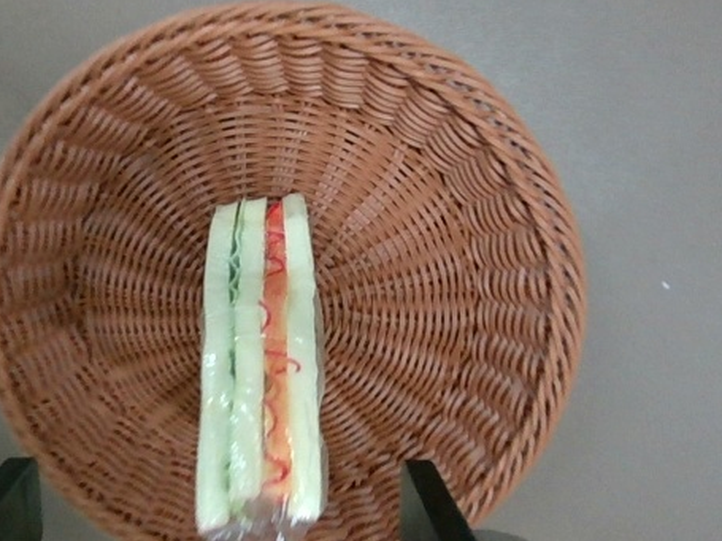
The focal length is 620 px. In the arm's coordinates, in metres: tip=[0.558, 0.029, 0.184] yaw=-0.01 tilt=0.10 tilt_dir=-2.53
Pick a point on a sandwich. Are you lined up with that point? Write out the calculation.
Sandwich: pixel (262, 367)
Going straight down, the gripper lands at: (261, 338)
Error right in the picture: about 0.001 m
Error up in the picture: about -0.011 m
Picture right, in the arm's axes = (cos(yaw), sin(yaw)) = (cos(-0.01), sin(-0.01)) = (1.000, -0.010)
Picture up, in the arm's axes = (-sin(yaw), cos(yaw)) = (0.010, 1.000)
Move = error right * picture right + error up * picture up = 0.001 * (1.000, -0.010) + (-0.011) * (0.010, 1.000) = (0.001, -0.011) m
Target = tip + move = (0.558, 0.029) + (0.001, -0.011) = (0.559, 0.018) m
Distance to move = sqrt(0.001^2 + (-0.011)^2) = 0.011 m
Lined up (within 0.02 m)? 0.011 < 0.02, so yes
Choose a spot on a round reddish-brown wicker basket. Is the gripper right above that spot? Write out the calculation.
Round reddish-brown wicker basket: pixel (441, 280)
Going straight down, the gripper lands at: (261, 338)
Error right in the picture: about 0.089 m
Error up in the picture: about 0.010 m
Picture right, in the arm's axes = (cos(yaw), sin(yaw)) = (cos(-0.01), sin(-0.01)) = (1.000, -0.010)
Picture up, in the arm's axes = (-sin(yaw), cos(yaw)) = (0.010, 1.000)
Move = error right * picture right + error up * picture up = 0.089 * (1.000, -0.010) + 0.010 * (0.010, 1.000) = (0.089, 0.009) m
Target = tip + move = (0.558, 0.029) + (0.089, 0.009) = (0.647, 0.038) m
Distance to move = sqrt(0.089^2 + 0.009^2) = 0.089 m
Lined up (within 0.02 m)? 0.089 >= 0.02, so no
